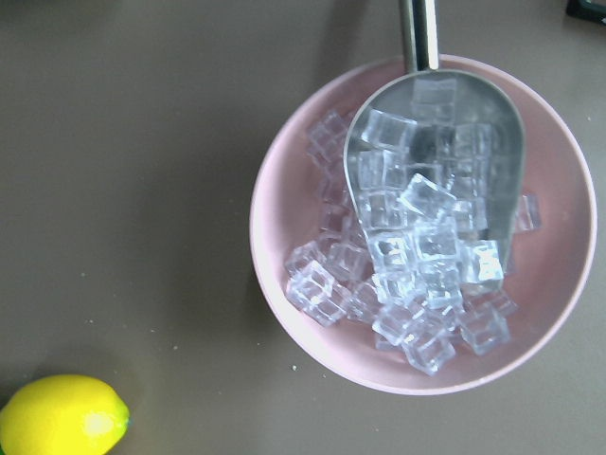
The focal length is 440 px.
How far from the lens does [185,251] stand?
359 mm

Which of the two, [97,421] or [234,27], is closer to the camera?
[97,421]

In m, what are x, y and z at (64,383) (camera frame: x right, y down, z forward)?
(-0.178, 0.117, 0.326)

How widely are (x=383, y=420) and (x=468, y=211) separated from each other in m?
0.196

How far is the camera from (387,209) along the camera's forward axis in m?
0.268

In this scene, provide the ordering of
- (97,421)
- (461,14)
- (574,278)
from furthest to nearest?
(461,14)
(97,421)
(574,278)

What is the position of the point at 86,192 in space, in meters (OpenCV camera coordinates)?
(-0.179, -0.027, 0.361)

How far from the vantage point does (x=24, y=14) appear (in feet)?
1.181

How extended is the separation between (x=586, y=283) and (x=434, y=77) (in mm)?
227

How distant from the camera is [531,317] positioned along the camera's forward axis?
10.76 inches

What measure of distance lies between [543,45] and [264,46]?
0.221 metres

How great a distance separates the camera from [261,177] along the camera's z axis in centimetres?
25.5

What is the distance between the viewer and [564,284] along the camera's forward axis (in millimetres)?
263

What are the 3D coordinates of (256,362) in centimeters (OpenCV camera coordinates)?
(-3.9, 11.2, 35.9)

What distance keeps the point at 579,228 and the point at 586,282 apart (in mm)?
115

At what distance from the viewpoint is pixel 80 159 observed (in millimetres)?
361

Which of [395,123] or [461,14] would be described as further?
[461,14]

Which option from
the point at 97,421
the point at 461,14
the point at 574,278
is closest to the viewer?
the point at 574,278

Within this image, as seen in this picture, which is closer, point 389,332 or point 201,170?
point 389,332

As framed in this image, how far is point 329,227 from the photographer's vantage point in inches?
12.97

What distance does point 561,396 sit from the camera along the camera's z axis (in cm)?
35.1

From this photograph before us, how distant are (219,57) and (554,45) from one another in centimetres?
26.7

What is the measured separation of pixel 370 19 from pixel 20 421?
396mm
